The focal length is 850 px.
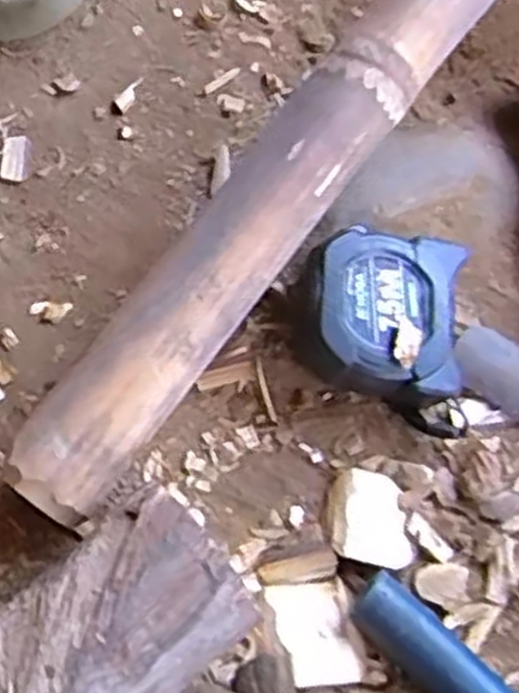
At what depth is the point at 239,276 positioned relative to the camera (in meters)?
0.402

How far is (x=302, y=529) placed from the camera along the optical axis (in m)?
0.431

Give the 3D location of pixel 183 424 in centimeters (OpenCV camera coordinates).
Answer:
(-4.0, 3.9, 44.3)

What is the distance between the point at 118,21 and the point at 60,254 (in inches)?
6.85

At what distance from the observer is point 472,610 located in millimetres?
430

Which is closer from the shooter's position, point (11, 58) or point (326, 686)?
point (326, 686)

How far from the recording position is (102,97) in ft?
1.666

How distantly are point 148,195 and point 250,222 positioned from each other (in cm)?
10.8

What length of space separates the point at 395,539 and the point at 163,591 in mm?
128

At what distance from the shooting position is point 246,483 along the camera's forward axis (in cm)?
43.8

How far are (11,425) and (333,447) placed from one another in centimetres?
16.4

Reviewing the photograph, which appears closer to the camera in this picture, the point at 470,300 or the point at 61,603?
the point at 61,603

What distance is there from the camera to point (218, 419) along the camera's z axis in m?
0.444

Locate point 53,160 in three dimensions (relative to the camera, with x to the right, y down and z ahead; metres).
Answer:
(-0.123, -0.111, 0.488)

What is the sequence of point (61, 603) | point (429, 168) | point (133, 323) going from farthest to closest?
1. point (429, 168)
2. point (133, 323)
3. point (61, 603)

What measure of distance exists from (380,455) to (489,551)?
0.214 ft

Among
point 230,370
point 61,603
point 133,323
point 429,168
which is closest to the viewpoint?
point 61,603

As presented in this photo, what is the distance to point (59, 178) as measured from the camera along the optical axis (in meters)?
0.485

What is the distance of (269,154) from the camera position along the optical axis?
41.1 centimetres

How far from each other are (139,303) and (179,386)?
0.044 m

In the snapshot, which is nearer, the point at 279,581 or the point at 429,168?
the point at 279,581

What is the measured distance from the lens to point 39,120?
49.6 centimetres

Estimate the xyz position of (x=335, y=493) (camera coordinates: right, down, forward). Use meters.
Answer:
(0.036, 0.070, 0.437)
